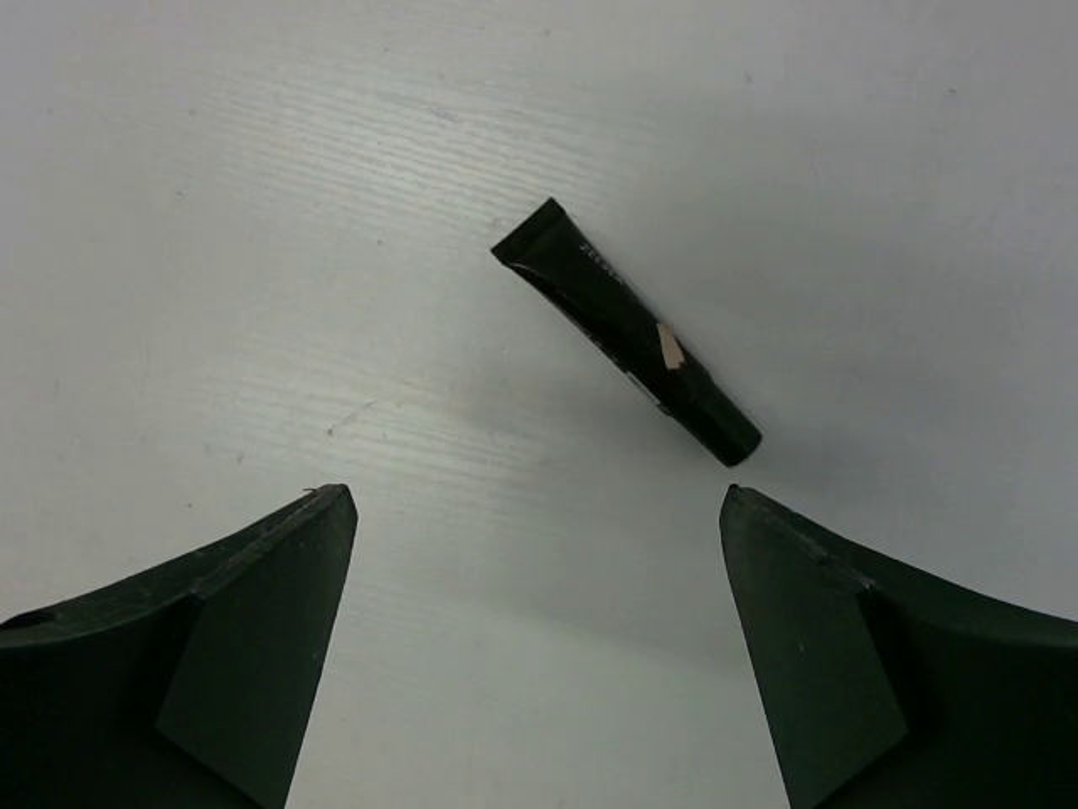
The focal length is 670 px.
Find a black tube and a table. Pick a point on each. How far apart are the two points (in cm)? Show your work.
Black tube: pixel (627, 332), depth ≈ 20.0 cm
Table: pixel (253, 203), depth ≈ 21.2 cm
Difference in the image plane ≈ 12.6 cm
Depth difference = 21.2 - 20.0 = 1.2 cm
Distance = √(difference in the image plane² + depth difference²) = √(12.6² + 1.2²) = 12.7 cm
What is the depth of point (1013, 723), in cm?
5.6
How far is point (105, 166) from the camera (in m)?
0.214
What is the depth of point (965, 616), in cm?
7.2
